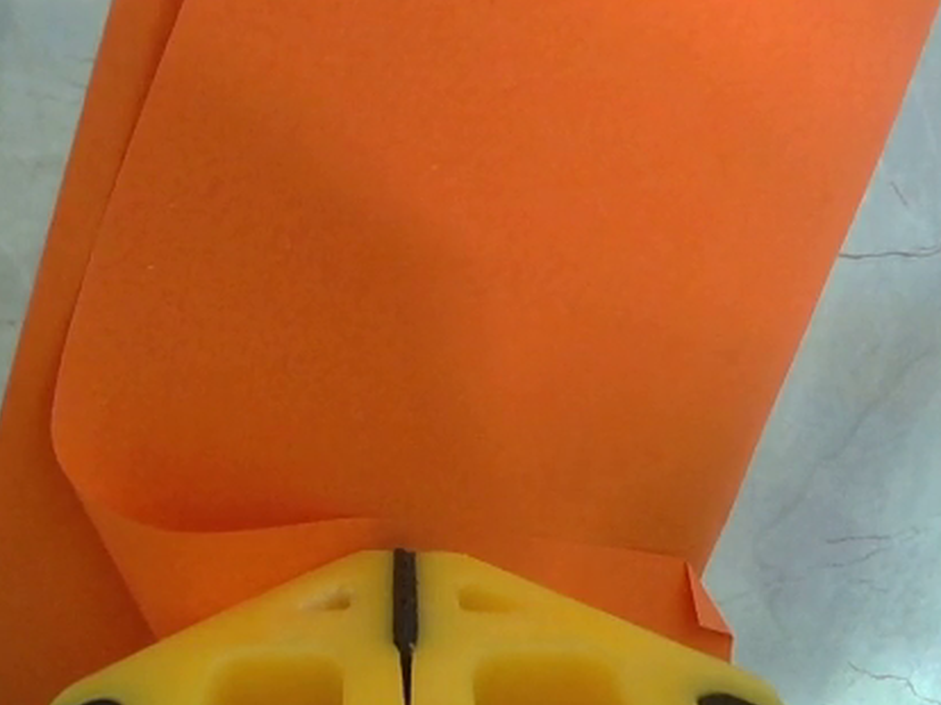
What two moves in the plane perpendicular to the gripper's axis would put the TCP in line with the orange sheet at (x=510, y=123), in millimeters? The gripper should go 10 mm to the right and 46 mm up.
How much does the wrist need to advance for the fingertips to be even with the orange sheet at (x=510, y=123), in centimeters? 1.8 cm ahead.
